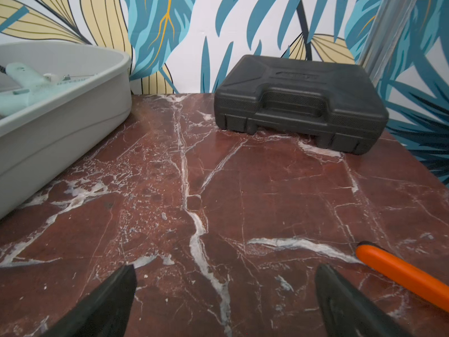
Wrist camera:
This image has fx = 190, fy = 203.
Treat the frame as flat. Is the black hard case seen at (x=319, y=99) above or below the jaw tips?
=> above
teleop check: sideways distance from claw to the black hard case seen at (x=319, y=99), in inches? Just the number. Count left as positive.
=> -5.3
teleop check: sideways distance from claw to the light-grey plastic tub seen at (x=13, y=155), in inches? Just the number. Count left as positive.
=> 8.4
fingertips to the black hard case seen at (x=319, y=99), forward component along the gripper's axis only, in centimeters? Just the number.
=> 22.0
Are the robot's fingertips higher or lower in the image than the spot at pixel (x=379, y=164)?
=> lower
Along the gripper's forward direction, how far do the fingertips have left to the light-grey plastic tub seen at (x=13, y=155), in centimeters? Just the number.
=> 11.0
